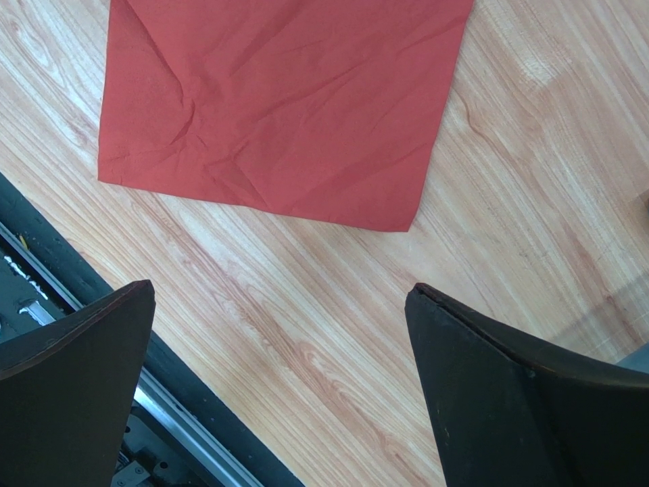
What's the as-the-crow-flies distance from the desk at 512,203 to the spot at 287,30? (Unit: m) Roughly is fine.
0.17
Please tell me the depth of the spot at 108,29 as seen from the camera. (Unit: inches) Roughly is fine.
9
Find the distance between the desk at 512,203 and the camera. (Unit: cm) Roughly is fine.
29
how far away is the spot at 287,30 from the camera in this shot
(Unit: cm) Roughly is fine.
25
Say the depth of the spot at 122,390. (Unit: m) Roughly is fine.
0.12
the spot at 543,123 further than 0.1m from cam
Yes.
